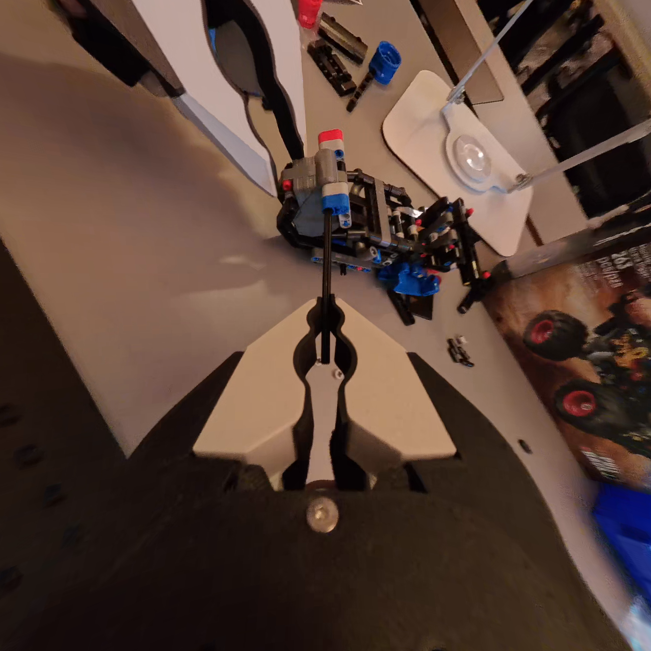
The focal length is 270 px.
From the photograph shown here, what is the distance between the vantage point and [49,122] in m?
0.17

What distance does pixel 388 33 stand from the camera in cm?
33.6

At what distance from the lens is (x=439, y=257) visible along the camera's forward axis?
8.36 inches

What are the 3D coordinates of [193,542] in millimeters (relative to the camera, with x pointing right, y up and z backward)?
(-22, -36, -46)

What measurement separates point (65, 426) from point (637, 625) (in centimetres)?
57.2

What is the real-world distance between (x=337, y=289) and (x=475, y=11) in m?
0.56

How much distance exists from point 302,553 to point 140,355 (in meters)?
0.17

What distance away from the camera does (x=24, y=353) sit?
13.7 cm

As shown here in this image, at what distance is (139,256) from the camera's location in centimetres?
18.0

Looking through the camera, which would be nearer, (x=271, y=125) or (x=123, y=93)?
(x=123, y=93)

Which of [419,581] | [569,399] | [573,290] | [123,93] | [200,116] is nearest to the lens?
[419,581]

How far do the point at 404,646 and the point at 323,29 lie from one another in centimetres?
42.3

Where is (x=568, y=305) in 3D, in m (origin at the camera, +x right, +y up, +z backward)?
(0.218, 0.018, -0.246)

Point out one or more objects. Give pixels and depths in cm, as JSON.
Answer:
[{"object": "blue connector", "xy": [334, 202], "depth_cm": 15.3}, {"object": "long thin black axle", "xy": [327, 260], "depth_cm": 14.3}]

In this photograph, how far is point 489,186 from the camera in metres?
0.34

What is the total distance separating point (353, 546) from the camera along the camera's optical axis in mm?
45

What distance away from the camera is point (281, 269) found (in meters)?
0.22

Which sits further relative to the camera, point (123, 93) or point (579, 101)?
point (579, 101)
